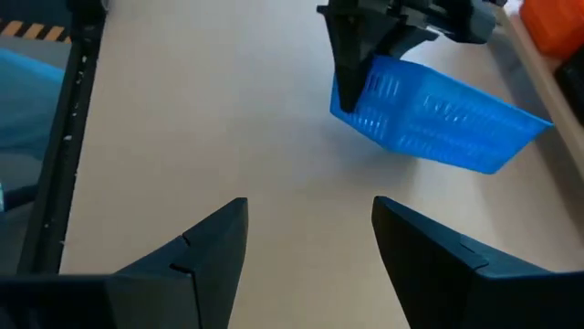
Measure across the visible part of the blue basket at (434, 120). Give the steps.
Physical size ≈ 5.8 cm
Edge pixels: (418, 157), (453, 79)
Size in pixels = √((453 - 418)² + (157 - 79)²) = 85 px
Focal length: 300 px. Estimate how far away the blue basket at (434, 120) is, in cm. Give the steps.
Distance from the camera = focal length × physical size / size in pixels = 300 × 5.8 / 85 = 20.5 cm
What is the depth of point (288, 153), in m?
0.267
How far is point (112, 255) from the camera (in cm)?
19.3
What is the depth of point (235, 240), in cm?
8.6
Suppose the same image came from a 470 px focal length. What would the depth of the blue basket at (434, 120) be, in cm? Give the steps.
Distance from the camera = focal length × physical size / size in pixels = 470 × 5.8 / 85 = 32.1 cm
